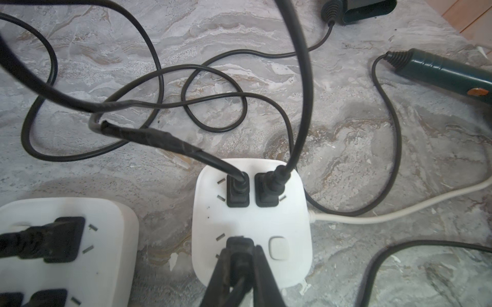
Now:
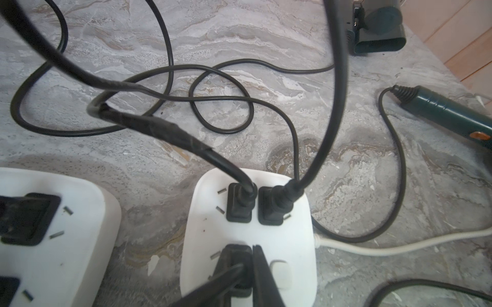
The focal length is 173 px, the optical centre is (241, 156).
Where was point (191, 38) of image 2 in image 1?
[174, 38]
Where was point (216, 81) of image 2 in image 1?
[206, 79]
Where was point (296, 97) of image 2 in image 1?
[287, 82]
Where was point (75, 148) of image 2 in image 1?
[87, 169]
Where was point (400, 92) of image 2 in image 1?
[394, 58]
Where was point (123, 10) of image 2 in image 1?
[103, 21]
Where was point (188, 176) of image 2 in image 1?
[193, 178]
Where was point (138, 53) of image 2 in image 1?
[126, 64]
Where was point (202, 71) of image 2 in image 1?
[191, 71]
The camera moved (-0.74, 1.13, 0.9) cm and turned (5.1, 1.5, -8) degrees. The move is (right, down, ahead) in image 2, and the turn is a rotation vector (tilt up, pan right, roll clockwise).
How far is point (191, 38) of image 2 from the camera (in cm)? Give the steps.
In image 1: (174, 38)
Lens distortion: small, but non-square pixels can throw off triangulation
Depth ~ 23.8 cm
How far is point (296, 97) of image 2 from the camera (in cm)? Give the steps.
In image 1: (287, 82)
Lens distortion: small
Corrected for the turn = (287, 82) rotated by (-5.1, -1.5, 8) degrees = (289, 106)
Disparity in y = 106 - 97 = 9 px, too small to triangulate
Depth ~ 23.5 cm
